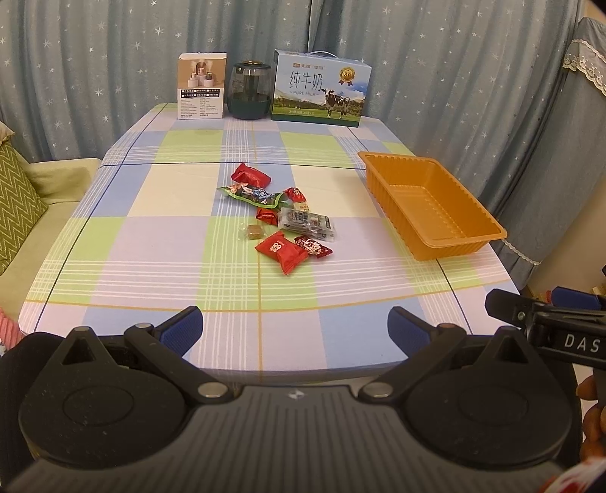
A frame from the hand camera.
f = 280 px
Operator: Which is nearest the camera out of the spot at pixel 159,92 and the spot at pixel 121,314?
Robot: The spot at pixel 121,314.
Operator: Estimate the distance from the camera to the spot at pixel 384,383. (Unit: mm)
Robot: 61 mm.
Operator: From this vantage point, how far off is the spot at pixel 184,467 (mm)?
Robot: 35 mm.
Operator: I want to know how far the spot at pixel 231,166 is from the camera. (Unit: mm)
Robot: 552 mm.
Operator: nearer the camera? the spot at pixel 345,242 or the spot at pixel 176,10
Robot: The spot at pixel 345,242.
